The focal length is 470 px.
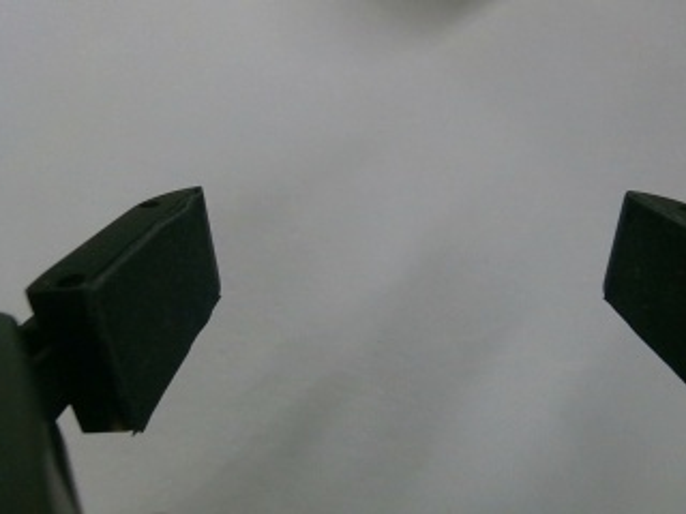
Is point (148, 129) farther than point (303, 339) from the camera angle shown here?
Yes

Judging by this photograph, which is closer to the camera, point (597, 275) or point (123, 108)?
point (597, 275)

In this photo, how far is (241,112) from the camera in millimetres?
217

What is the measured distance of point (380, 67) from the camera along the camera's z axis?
0.232 m

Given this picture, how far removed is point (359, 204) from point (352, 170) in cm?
1.8

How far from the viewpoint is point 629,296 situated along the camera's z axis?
8.6 centimetres

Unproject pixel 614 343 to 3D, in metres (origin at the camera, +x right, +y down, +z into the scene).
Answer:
(0.098, 0.032, 0.160)

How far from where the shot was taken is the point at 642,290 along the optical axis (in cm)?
8.3

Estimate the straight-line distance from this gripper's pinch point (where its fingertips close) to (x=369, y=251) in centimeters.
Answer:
7.3

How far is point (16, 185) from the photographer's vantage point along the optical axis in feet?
0.649

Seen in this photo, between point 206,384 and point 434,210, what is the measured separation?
0.107 metres

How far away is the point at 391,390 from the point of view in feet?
0.504

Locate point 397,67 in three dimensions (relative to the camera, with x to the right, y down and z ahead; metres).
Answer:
(0.028, -0.095, 0.232)

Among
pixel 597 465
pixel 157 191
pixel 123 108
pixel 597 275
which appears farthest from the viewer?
pixel 123 108

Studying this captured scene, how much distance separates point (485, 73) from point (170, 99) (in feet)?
0.500

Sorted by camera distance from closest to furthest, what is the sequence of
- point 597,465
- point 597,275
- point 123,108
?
point 597,465 → point 597,275 → point 123,108

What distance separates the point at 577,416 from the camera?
0.148 m

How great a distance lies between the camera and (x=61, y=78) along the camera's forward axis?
22.9 centimetres

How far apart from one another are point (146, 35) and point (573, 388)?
254mm

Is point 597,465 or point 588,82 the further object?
point 588,82

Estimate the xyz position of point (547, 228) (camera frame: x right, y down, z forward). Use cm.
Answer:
(8.4, -1.2, 18.4)

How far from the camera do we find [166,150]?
0.206 metres

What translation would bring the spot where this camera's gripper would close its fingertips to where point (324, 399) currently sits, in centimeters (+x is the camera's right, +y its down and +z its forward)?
(-2.0, 5.1, 4.6)

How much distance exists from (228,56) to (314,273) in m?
0.129

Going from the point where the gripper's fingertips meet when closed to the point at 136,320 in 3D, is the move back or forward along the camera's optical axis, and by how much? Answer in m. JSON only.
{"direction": "back", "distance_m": 0.032}

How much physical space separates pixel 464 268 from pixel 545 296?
32 mm

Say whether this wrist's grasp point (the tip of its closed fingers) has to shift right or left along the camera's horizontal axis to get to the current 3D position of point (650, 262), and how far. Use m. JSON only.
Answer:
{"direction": "right", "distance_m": 0.041}
